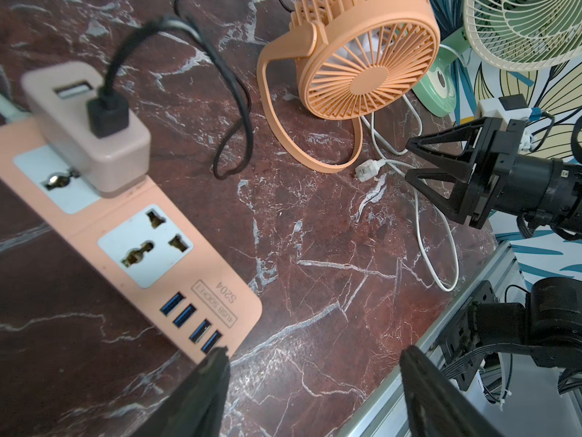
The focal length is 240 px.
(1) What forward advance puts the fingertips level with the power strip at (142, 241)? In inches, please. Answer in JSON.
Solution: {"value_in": 2.2}
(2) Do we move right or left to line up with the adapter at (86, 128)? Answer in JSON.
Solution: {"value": "left"}
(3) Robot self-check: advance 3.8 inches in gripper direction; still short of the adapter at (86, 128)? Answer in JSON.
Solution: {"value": false}
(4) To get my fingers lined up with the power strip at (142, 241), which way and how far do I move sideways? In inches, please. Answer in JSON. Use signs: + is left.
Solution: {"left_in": 3.8}
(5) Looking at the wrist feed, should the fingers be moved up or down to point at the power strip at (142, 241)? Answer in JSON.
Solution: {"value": "up"}
